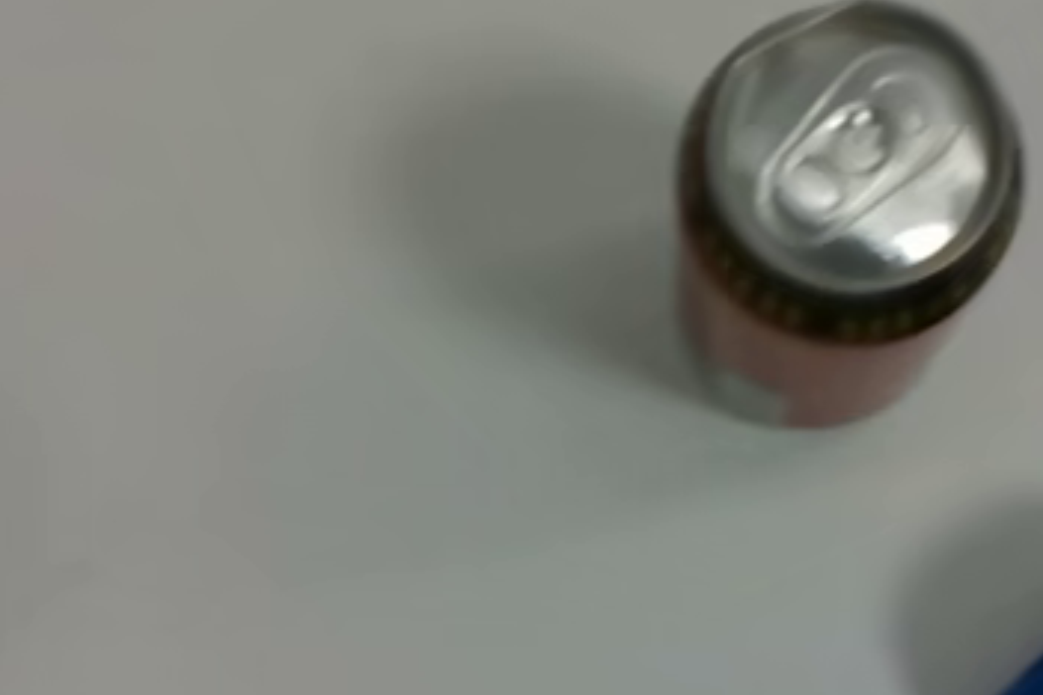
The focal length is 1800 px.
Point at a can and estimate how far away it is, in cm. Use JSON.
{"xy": [851, 164], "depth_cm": 31.4}
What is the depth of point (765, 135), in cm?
31.4
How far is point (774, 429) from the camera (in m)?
0.416
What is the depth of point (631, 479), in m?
0.412
